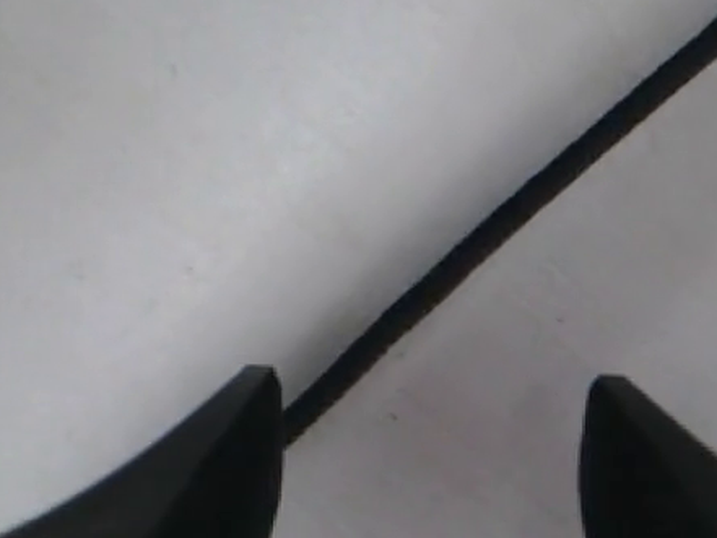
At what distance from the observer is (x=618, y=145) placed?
0.17 meters

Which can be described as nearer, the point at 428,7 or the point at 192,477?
the point at 192,477

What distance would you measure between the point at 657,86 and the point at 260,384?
0.369 feet

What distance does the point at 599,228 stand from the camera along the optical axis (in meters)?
0.17

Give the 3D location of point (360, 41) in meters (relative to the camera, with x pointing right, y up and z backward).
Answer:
(0.000, 0.049, -0.170)

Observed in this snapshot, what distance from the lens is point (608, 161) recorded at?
0.563 ft

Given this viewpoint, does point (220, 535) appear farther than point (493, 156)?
No

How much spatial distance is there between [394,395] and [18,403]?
7.8 cm

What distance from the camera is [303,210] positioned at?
172 mm

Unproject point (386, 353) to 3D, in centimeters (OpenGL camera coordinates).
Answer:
(0.6, -1.8, -17.4)

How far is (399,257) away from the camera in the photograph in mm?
173

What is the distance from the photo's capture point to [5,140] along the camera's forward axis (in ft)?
0.56

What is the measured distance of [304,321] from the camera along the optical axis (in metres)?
0.17

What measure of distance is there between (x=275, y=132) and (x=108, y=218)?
0.04 meters

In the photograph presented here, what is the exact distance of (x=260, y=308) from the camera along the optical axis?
0.17 metres

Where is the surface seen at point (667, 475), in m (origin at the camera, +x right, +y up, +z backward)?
(0.034, -0.022, -0.087)

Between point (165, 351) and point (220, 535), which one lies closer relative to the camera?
point (220, 535)

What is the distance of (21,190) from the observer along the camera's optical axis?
0.563ft

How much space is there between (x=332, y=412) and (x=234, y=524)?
7.7 centimetres

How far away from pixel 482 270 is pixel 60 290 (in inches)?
3.48

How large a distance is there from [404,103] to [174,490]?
0.11 meters
